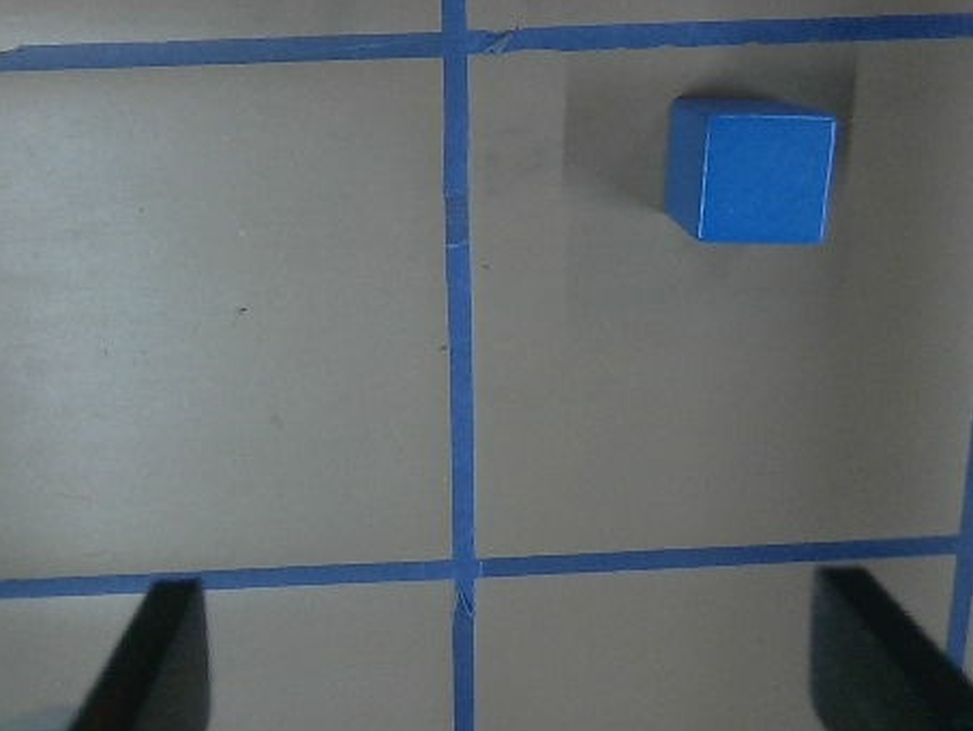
1. How far are the gripper fingertips from the blue block at pixel (751,161)? A rough figure will do. Tell me briefly.
My estimate: 25 cm.
